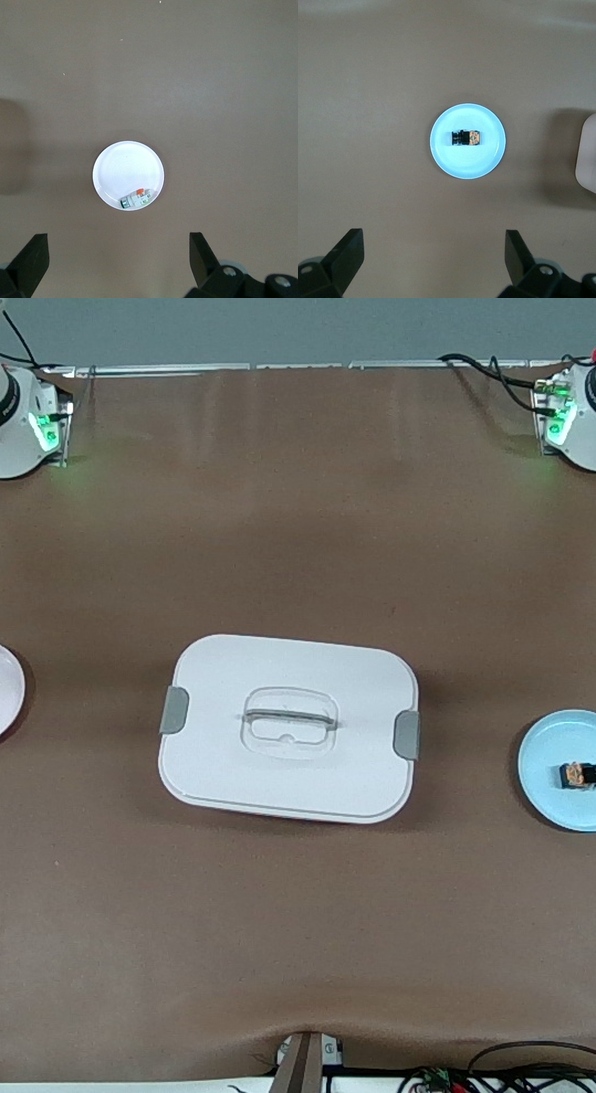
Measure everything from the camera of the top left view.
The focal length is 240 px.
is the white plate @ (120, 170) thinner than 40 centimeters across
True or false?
true

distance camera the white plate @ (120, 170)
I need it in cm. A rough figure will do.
63 centimeters

